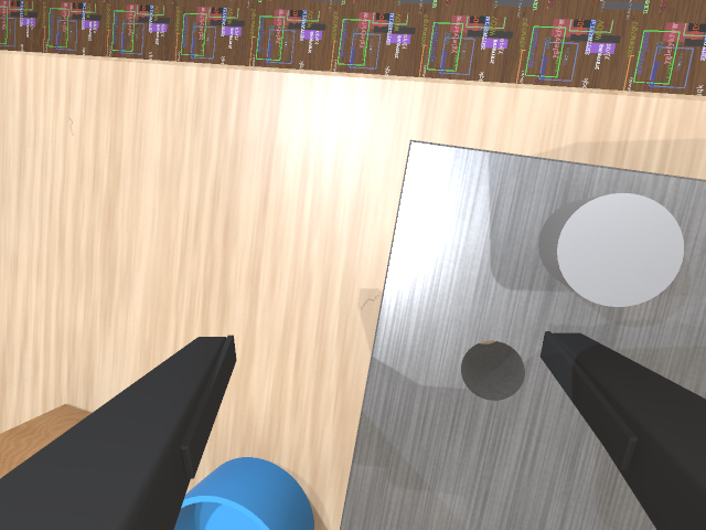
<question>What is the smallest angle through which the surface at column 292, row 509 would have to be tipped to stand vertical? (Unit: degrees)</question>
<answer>3 degrees</answer>
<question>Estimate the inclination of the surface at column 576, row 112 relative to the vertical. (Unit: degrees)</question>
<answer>90 degrees</answer>
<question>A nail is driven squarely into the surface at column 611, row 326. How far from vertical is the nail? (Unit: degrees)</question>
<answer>0 degrees</answer>
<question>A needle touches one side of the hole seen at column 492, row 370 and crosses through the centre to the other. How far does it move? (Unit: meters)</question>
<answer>0.014 metres</answer>
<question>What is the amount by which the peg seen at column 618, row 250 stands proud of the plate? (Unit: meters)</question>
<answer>0.021 metres</answer>
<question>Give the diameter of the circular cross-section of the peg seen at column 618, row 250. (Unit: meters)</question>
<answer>0.019 metres</answer>
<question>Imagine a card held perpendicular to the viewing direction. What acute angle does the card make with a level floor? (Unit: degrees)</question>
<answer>15 degrees</answer>
